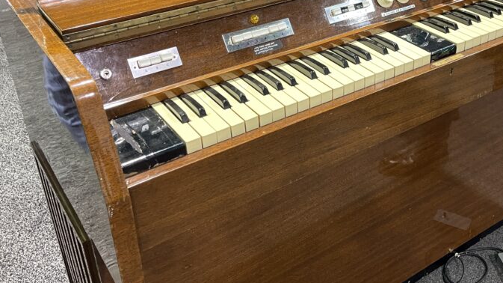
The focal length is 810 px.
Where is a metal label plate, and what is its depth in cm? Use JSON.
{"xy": [257, 35], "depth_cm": 156.4}
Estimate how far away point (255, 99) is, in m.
1.464
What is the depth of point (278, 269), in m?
1.762
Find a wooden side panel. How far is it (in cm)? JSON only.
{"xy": [66, 123], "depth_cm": 131.2}
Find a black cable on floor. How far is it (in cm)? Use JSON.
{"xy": [463, 266], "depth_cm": 222.5}
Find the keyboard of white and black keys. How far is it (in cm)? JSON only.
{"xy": [329, 75], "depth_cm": 154.1}
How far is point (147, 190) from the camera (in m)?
1.295
